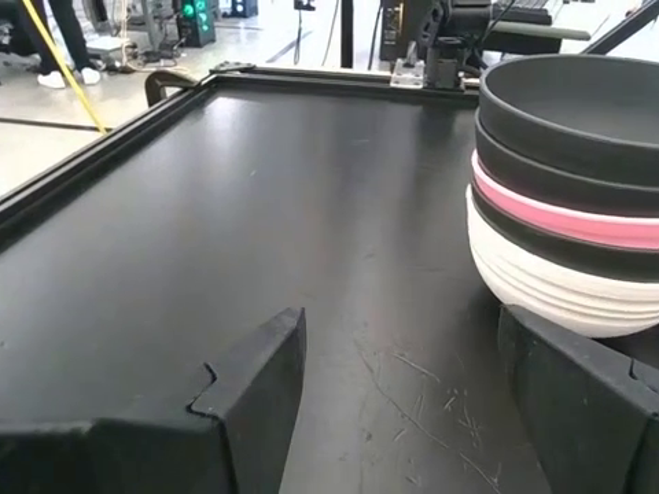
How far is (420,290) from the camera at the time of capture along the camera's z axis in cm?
32.1

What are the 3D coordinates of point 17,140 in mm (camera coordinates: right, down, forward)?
(-1903, -650, 2861)

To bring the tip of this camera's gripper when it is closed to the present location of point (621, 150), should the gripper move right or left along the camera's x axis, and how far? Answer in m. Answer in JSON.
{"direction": "right", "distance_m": 0.100}

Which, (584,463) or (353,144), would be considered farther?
(353,144)

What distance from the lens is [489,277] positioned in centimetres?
25.2

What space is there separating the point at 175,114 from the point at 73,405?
0.464 m

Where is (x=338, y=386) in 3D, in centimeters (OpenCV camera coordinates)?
(0.6, 8.0, 25.4)

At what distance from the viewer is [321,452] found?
222 mm

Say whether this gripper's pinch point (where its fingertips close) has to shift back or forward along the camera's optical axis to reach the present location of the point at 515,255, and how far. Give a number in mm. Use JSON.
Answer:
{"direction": "forward", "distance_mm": 119}

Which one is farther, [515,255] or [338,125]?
[338,125]

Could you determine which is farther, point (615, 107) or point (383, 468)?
point (615, 107)

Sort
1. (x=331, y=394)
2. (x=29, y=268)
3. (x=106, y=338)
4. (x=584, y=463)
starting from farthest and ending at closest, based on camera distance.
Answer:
1. (x=29, y=268)
2. (x=106, y=338)
3. (x=331, y=394)
4. (x=584, y=463)

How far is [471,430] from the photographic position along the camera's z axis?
0.750ft

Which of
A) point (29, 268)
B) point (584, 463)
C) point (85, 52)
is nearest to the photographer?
point (584, 463)

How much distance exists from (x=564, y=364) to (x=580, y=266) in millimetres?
155

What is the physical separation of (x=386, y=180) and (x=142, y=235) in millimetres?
238

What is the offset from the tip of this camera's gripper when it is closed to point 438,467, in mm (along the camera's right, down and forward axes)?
(35, 88, 105)

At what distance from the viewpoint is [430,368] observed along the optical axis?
262 millimetres

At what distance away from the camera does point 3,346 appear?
285 millimetres

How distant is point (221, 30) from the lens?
17.332ft

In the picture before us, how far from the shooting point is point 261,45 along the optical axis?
468.9 centimetres

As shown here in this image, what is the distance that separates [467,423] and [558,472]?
0.166 metres

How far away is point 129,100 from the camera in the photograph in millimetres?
3466

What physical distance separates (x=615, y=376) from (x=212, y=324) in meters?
0.264

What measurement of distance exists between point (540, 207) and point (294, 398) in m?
0.164

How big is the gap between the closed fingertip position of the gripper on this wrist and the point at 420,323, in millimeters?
193

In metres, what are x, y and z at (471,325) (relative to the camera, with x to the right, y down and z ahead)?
(0.095, 0.053, 0.290)
